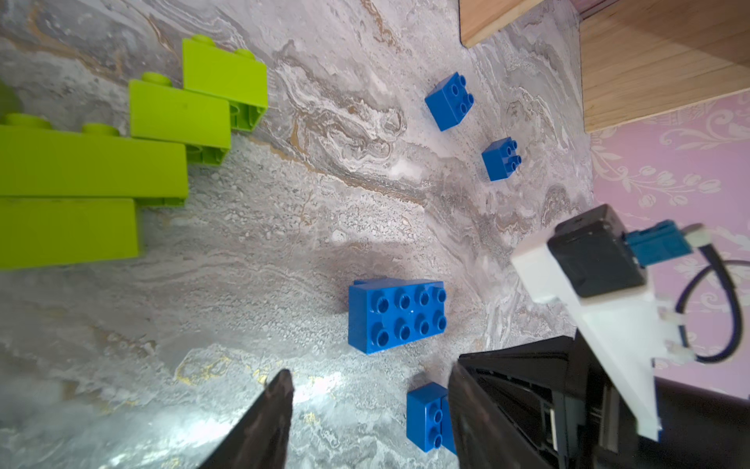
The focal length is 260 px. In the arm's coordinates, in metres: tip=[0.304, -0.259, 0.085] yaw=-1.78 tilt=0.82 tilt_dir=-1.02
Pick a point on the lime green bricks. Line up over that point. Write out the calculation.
Lime green bricks: at (162, 122)
Spot straight below the gripper: (293, 329)
Error right in the picture ~ -0.063 m
Error up in the picture ~ 0.088 m
Picture right, in the arm's axes = (cos(yaw), sin(yaw)) = (cos(-1.78), sin(-1.78)) = (-0.208, -0.978)
Picture up, in the arm's axes = (-sin(yaw), cos(yaw)) = (0.978, -0.208)
Move = error right * picture right + error up * picture up = -0.063 * (-0.208, -0.978) + 0.088 * (0.978, -0.208) = (0.099, 0.043) m
New position = tip + move = (0.304, -0.259) + (0.099, 0.043) = (0.403, -0.216) m
Length of the move = sqrt(0.099**2 + 0.043**2) = 0.108 m
Lined up to begin with (within 0.02 m)? 0.108 >= 0.02, so no
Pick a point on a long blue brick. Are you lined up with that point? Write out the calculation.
Long blue brick: at (395, 314)
Spot straight below the gripper: (293, 329)
Error right in the picture ~ 0.044 m
Error up in the picture ~ 0.009 m
Picture right, in the arm's axes = (cos(yaw), sin(yaw)) = (cos(-1.78), sin(-1.78)) = (-0.208, -0.978)
Picture up, in the arm's axes = (-sin(yaw), cos(yaw)) = (0.978, -0.208)
Move = error right * picture right + error up * picture up = 0.044 * (-0.208, -0.978) + 0.009 * (0.978, -0.208) = (0.000, -0.045) m
New position = tip + move = (0.304, -0.259) + (0.000, -0.045) = (0.304, -0.304) m
Length of the move = sqrt(0.000**2 + (-0.045)**2) = 0.045 m
Lined up (within 0.02 m)? 0.045 >= 0.02, so no
